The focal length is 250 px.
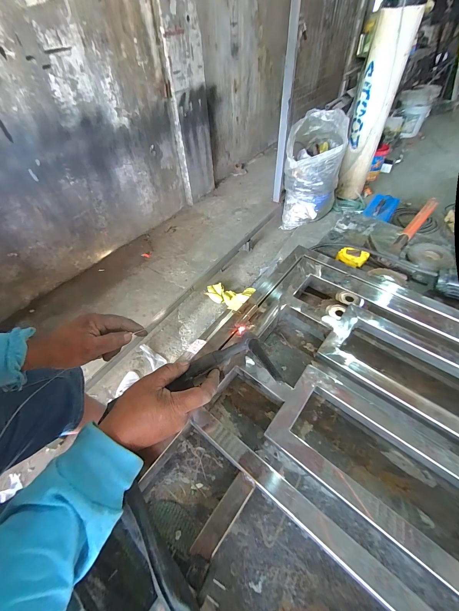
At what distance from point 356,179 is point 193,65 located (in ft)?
4.141

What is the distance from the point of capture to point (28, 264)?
140.8 cm

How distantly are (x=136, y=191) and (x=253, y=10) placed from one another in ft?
5.042

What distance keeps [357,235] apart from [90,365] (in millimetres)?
1312

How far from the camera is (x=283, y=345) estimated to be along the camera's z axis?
1.556 feet

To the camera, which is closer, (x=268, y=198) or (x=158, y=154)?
(x=158, y=154)

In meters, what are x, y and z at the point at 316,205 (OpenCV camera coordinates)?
(0.569, -0.651, 1.646)

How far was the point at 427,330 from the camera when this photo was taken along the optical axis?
415 mm

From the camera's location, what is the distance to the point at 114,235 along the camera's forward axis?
1700 millimetres

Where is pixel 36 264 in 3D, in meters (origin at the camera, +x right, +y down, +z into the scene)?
(-1.098, -0.233, 1.432)

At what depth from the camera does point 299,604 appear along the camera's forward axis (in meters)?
0.280

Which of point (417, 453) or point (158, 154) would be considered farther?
point (158, 154)

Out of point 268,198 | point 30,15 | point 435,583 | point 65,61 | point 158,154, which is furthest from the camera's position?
point 268,198

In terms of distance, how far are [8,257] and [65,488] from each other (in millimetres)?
1516

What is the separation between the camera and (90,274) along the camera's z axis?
167.0 centimetres

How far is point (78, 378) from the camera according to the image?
0.678 m

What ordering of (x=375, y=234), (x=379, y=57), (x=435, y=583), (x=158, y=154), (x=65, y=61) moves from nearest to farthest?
(x=435, y=583)
(x=375, y=234)
(x=65, y=61)
(x=379, y=57)
(x=158, y=154)

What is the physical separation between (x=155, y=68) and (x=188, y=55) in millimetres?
222

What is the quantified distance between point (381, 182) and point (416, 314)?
79.78 inches

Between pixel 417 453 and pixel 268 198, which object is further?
pixel 268 198

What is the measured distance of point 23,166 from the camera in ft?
3.911

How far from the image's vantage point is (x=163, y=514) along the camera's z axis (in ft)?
1.094

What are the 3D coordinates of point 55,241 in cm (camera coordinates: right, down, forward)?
(-96.5, -35.4, 139.6)
